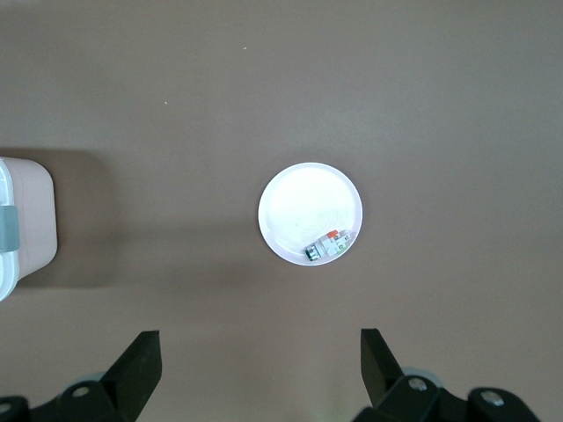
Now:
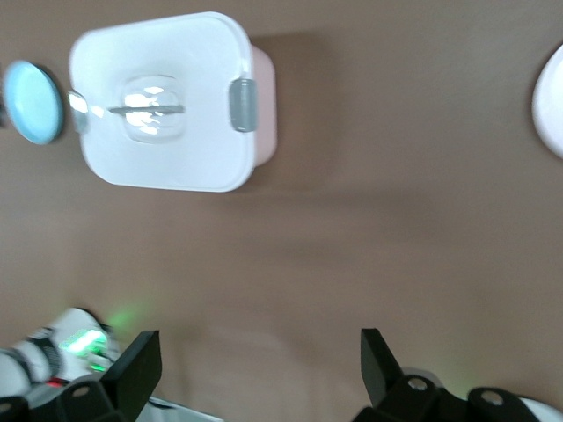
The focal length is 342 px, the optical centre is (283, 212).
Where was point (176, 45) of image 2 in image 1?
out of view
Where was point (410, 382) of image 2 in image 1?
on the gripper
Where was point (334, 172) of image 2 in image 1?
[117, 271]
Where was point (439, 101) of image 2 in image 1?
[197, 214]
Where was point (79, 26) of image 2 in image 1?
out of view
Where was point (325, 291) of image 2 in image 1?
hidden
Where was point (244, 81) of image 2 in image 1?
[2, 207]
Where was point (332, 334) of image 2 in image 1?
out of view
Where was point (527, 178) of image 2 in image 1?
[264, 271]
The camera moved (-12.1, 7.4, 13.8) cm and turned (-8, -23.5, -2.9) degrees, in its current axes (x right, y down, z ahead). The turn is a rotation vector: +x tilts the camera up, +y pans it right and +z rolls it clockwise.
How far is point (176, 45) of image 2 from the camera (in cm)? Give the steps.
In image 1: out of view, so can't triangulate
Depth ≈ 46.5 cm
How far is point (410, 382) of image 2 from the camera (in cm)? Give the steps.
In image 1: it moves with the camera, so can't triangulate
Depth ≈ 10.5 cm
